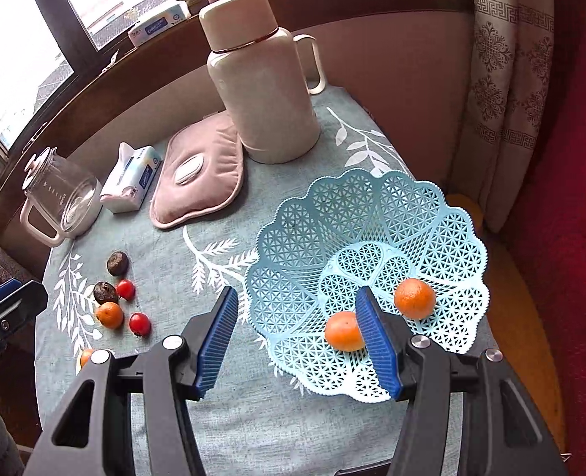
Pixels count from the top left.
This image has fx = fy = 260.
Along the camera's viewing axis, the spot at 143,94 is 44.7 cm out.
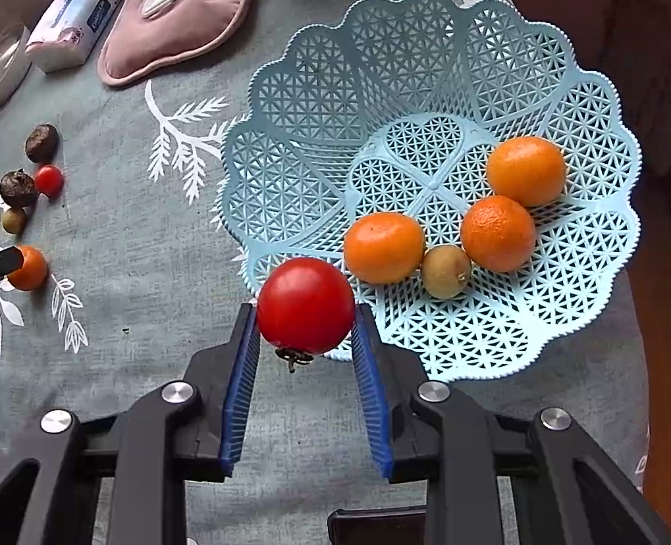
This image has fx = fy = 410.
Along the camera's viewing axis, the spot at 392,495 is 19.0 cm out.
